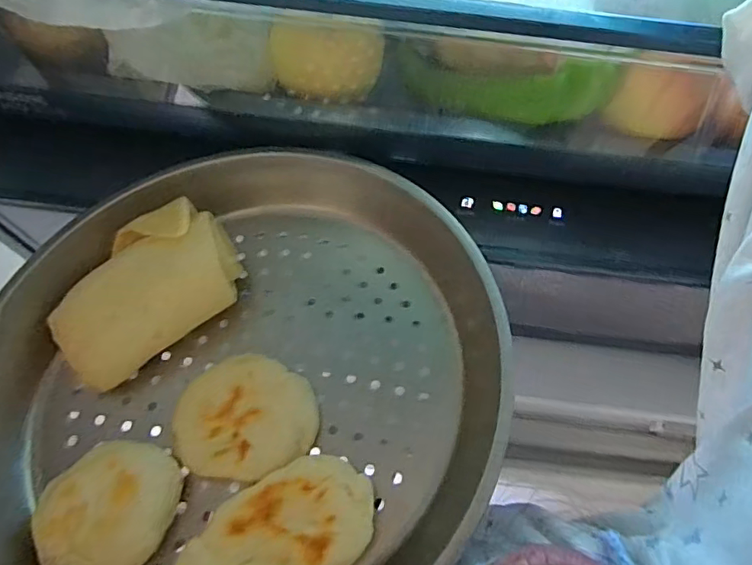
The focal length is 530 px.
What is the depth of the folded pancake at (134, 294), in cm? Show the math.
Opposite edges: (58, 350), (224, 230)
Actual size ≈ 14.1 cm
Size in the image = √((224 − 58)² + (350 − 230)²) = 205 px
Depth = focal length × actual size / size in the image = 530 × 14.1 / 205 = 36.5 cm
